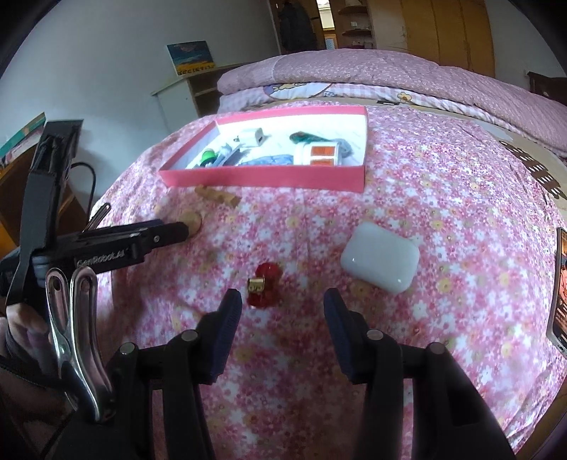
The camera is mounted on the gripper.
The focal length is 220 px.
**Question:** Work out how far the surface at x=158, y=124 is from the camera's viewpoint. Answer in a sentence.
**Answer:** The depth of the surface at x=158, y=124 is 127.7 cm.

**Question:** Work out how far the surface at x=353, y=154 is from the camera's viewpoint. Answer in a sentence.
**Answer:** The depth of the surface at x=353, y=154 is 24.2 cm.

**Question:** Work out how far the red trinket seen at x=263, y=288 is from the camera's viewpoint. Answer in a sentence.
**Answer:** The depth of the red trinket seen at x=263, y=288 is 15.1 cm.

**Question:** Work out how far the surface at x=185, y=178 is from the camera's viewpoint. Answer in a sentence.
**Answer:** The depth of the surface at x=185, y=178 is 26.3 cm.

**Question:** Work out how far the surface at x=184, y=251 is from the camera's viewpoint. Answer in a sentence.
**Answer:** The depth of the surface at x=184, y=251 is 20.7 cm.

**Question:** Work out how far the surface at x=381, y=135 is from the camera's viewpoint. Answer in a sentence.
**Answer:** The depth of the surface at x=381, y=135 is 26.5 cm.

